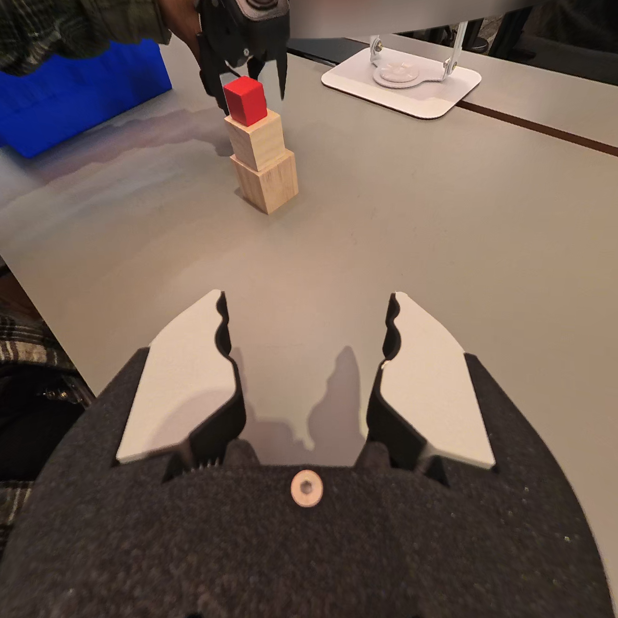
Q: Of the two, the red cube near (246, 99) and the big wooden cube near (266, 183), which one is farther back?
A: big wooden cube
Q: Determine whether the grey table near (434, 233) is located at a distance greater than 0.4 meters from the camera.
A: No.
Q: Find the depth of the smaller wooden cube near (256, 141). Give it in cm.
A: 24.4
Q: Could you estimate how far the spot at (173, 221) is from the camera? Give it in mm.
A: 314
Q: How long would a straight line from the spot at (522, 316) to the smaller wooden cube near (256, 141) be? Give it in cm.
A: 29.0
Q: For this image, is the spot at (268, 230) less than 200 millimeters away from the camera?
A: No.
